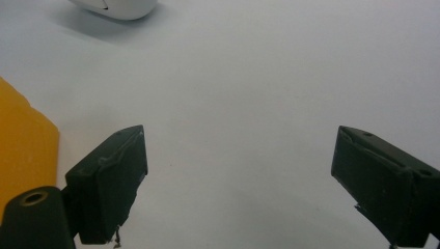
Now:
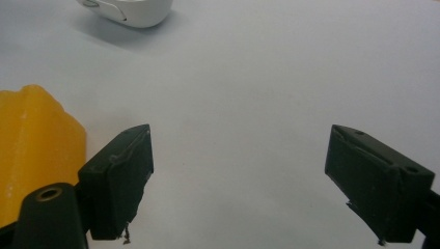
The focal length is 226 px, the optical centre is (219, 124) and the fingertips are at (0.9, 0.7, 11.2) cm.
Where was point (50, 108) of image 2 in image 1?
[10, 101]
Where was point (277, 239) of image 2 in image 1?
out of view
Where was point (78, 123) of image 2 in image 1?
[48, 121]
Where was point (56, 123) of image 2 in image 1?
[17, 119]
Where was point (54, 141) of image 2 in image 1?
[13, 139]
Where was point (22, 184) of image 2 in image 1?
out of view
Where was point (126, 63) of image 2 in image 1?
[108, 57]
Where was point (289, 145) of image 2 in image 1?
[289, 146]
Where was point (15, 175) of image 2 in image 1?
out of view
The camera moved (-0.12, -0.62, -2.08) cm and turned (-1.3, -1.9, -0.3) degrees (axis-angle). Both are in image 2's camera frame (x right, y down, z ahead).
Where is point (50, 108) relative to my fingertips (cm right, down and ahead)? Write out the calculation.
In image 1: (10, 101)
Lens distortion: small
With the camera's turn undone = (10, 101) rotated by (1.3, 1.9, 0.3) degrees = (23, 96)
Shift in x = 23 − 50 = -27 px
Pixels from centre = 23 − 219 = -196 px
Depth = (focal length × move right − pixels from centre × move ahead) / shift = (226 × (-0.12) − (-196) × (-2.08)) / (-27) = (-27.12 − 407.68) / (-27) = -434.8 / (-27) = 16.1 cm
Right of the camera ≈ -12.2 cm
Down from the camera ≈ -1.1 cm
Offset = (right, down, depth) − fingertips = (-12.2, -1.1, 16.1) − (0.9, 0.7, 11.2) = (-13.1, -1.8, 4.9) cm
Between the fingers? no
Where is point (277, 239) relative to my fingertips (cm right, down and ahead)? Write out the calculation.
In image 1: out of view, so can't triangulate
Depth ≈ 15.8 cm
Right of the camera = (x − centre x) × depth / focal length = (277 − 219) × 15.8 / 226 = 4.1 cm
Down from the camera = (y − centre y) × depth / focal length = (239 − 124) × 15.8 / 226 = 8.0 cm
Offset = (right, down, depth) − fingertips = (4.1, 8.0, 15.8) − (0.9, 0.7, 11.2) = (3.2, 7.3, 4.6) cm
Between the fingers? no
